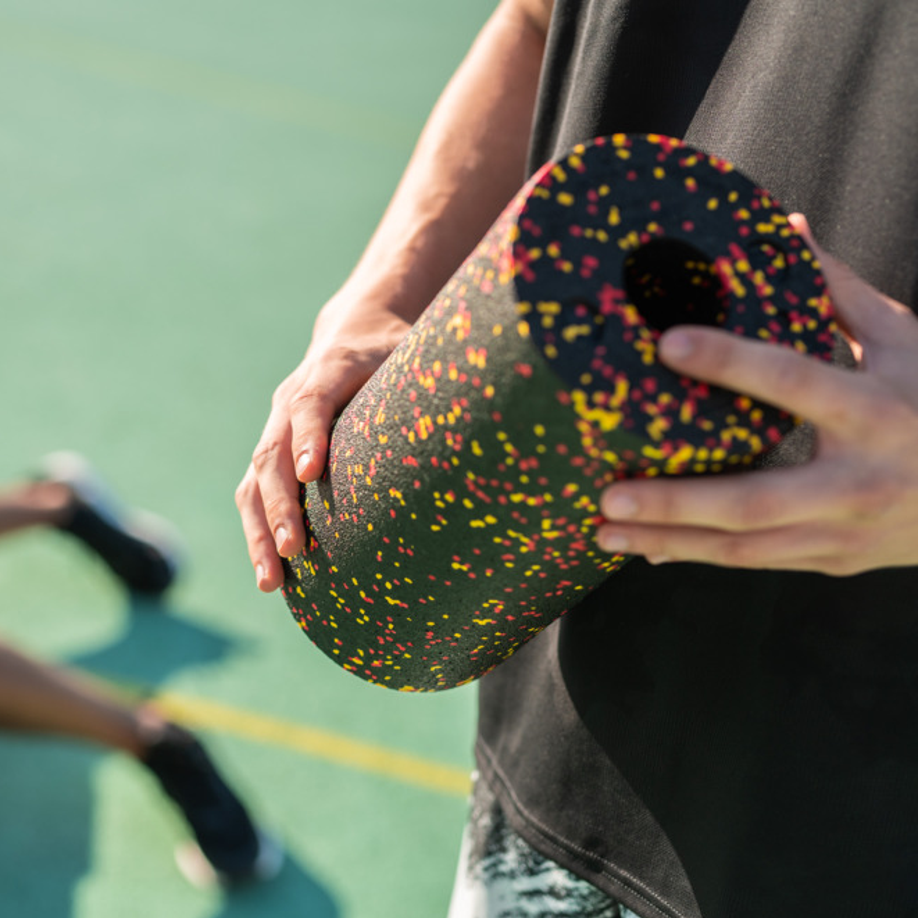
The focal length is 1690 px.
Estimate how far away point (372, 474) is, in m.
1.287
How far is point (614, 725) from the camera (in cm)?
139.4
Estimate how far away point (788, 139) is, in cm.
128.7
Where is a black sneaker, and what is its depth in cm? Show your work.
Pixel: (211, 811)
Opposite edges: (161, 733), (257, 881)
Apparent span = √((257 − 161)² + (881 − 733)²) = 176 px
Physical span ≈ 24.0 cm
Depth = focal length × physical span / apparent span = 1690 × 24.0 / 176 = 230.5 cm
